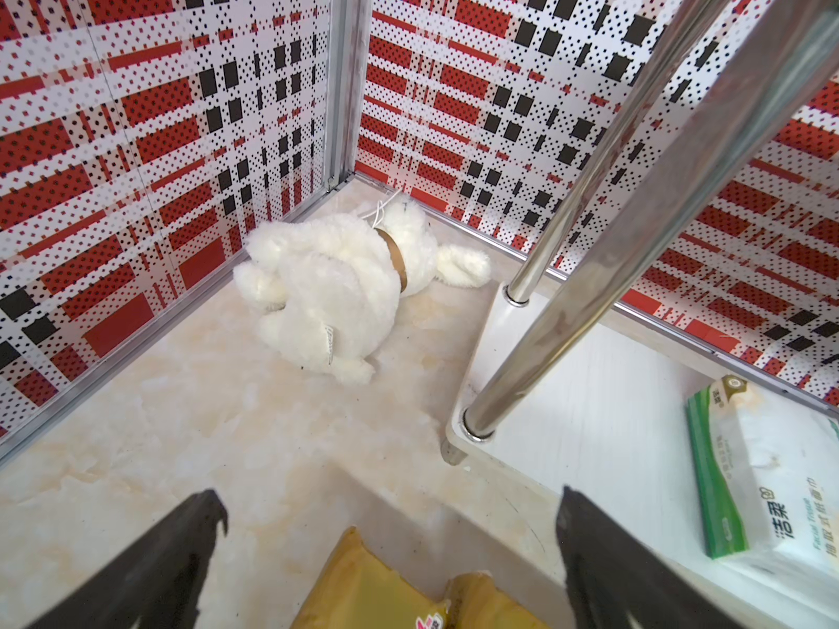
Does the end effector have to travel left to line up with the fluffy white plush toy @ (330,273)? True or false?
true
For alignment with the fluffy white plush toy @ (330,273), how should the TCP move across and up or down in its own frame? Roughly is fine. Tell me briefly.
Go 0.04 metres left and 0.02 metres down.
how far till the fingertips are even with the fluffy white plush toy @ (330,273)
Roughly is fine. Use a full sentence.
Measured along the approach axis, the fingertips are short of the fluffy white plush toy @ (330,273) by 0.22 metres.
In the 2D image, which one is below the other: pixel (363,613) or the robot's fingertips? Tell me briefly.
Pixel (363,613) appears below the robot's fingertips in the 2D image.
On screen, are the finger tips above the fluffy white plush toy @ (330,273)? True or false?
False.
